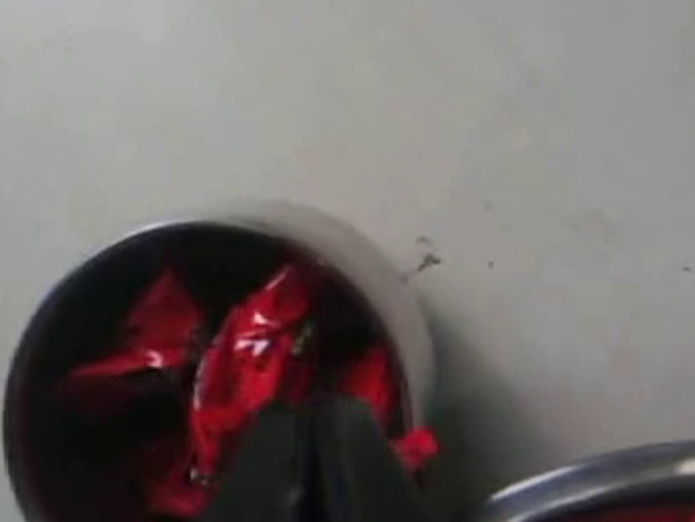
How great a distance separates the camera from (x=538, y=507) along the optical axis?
0.197m

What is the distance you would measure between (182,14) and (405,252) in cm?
8.1

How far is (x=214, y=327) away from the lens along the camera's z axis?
0.597 feet

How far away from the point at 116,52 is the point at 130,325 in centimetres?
9.1

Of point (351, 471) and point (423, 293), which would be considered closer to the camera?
point (351, 471)

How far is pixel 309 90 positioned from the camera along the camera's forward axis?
0.237 meters

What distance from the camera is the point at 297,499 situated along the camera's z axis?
0.092 meters

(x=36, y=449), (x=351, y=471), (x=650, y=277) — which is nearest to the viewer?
(x=351, y=471)

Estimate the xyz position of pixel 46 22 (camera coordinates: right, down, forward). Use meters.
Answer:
(-0.076, -0.060, 0.243)

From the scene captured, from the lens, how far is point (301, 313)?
0.579 feet

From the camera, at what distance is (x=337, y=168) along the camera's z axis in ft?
0.777

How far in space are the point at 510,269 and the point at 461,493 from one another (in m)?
0.054

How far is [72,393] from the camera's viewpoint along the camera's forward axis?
0.176 m

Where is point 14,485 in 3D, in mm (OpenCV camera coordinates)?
(-57, 38, 170)

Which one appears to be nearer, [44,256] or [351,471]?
[351,471]

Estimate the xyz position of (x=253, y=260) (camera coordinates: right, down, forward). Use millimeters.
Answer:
(-17, 0, 179)

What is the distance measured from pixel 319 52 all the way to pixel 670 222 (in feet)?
0.301

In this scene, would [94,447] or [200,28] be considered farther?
[200,28]

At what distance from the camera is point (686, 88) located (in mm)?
229

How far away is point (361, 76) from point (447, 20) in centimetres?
2.4

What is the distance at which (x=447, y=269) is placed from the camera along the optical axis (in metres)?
0.235

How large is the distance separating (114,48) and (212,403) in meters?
0.108

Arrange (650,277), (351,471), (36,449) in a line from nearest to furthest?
(351,471) < (36,449) < (650,277)
